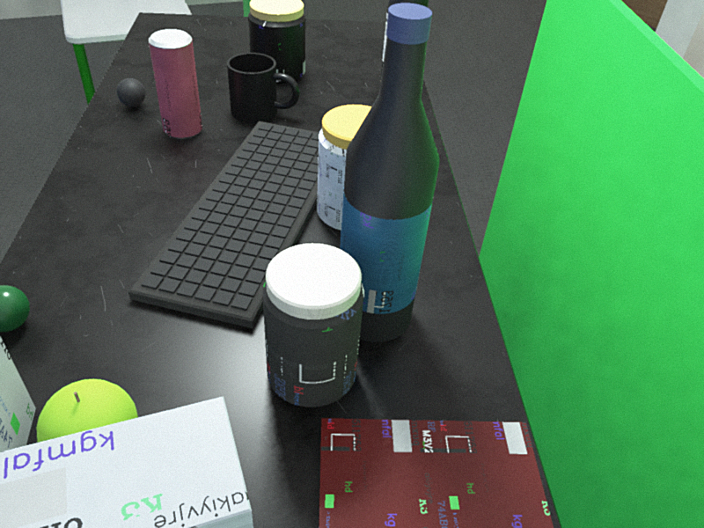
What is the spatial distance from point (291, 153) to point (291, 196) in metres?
0.091

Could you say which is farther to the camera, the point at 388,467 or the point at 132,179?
the point at 132,179

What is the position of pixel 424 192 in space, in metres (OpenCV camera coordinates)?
(0.058, -0.057, 0.485)

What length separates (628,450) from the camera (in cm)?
88.7

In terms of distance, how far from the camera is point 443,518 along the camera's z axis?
0.450 metres

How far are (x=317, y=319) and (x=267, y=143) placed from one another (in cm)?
41.9

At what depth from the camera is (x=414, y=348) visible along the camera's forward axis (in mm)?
589

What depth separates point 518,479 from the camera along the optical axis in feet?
1.564

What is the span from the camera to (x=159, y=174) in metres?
0.776

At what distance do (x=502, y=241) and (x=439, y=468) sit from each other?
1.048 meters

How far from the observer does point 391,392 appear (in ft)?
1.801

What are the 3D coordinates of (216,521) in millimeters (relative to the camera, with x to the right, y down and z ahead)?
(-55, 104, 247)

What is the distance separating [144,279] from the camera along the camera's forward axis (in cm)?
61.2

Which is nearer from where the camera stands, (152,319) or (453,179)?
(152,319)

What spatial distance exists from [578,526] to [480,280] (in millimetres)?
625

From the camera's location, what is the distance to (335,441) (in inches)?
19.37

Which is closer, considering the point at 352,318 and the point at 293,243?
the point at 352,318
